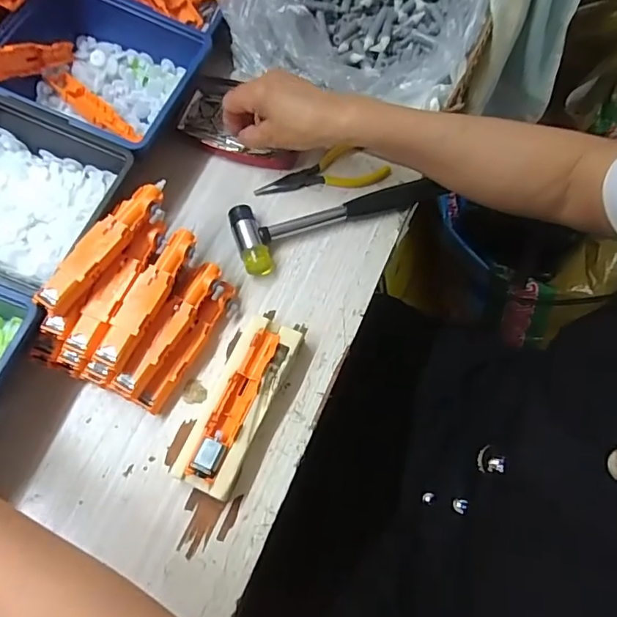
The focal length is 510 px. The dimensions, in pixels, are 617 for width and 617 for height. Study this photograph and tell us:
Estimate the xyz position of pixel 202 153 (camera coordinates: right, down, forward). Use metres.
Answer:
(-0.104, -0.151, 0.500)

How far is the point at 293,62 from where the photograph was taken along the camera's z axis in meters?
0.493

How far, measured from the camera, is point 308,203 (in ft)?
1.613

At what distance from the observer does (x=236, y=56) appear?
20.45 inches

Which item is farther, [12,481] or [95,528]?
[12,481]

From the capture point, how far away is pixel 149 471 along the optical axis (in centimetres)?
39.4

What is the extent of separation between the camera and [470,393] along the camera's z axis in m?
0.490

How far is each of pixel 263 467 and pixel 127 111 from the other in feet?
1.190

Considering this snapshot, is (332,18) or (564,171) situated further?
(332,18)

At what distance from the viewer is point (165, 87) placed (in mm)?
507

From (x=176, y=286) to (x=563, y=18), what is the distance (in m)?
0.429

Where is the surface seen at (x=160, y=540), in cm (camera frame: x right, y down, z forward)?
(-10.9, 17.1, 37.7)

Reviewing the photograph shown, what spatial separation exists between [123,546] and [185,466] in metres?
0.072

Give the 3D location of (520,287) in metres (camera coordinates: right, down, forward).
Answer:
(0.343, -0.034, 0.828)

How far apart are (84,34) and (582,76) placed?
0.600 meters

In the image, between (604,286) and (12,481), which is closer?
(12,481)

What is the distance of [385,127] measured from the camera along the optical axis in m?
0.408

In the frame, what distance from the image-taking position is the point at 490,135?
1.305 feet

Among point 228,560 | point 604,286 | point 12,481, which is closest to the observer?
point 228,560

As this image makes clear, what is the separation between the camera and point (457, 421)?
48.0cm

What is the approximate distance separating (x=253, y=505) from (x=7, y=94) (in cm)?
39.3

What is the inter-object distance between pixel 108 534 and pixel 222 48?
463 millimetres

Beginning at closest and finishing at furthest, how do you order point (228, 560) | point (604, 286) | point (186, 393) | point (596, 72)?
point (228, 560)
point (186, 393)
point (596, 72)
point (604, 286)
